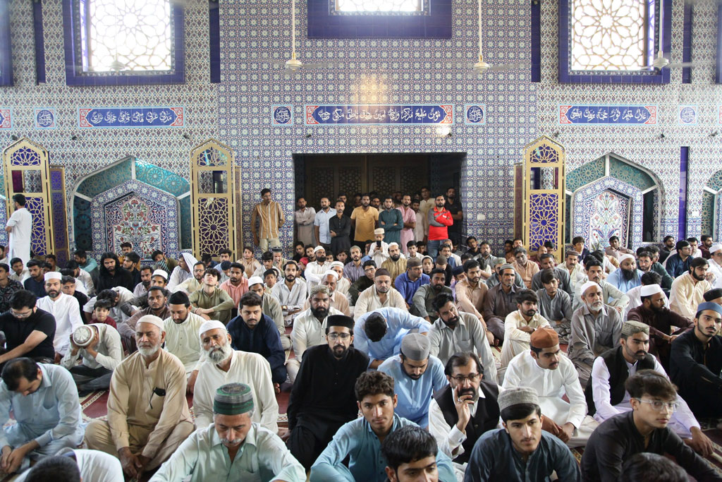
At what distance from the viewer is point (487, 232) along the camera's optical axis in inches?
342

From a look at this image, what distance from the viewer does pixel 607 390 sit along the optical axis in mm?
3227

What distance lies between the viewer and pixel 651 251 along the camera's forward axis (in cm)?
652

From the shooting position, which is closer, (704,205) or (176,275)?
(176,275)

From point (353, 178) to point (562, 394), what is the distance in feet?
23.9

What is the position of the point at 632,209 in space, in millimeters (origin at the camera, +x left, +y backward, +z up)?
(-4229, -8945, 495)

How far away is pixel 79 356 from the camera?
4.12 meters

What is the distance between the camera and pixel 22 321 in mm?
4055

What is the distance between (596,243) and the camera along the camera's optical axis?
8.82m

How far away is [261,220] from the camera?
8.35 metres

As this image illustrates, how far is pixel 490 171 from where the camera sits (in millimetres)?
8695

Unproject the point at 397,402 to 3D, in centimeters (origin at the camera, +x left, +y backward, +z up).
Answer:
(-19, -301, -85)

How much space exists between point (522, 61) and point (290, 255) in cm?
452

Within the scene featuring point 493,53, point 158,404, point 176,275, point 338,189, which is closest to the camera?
point 158,404

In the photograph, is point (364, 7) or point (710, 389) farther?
point (364, 7)

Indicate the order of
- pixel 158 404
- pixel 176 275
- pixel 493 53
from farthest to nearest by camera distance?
pixel 493 53, pixel 176 275, pixel 158 404

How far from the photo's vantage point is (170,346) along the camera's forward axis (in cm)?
419

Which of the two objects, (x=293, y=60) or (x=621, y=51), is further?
(x=621, y=51)

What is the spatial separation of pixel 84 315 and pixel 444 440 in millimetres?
4135

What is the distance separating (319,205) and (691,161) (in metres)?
6.06

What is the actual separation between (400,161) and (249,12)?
3.52 meters

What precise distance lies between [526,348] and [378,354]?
3.29 feet

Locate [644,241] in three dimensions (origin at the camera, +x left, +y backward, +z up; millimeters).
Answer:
(-4493, -9078, 0)
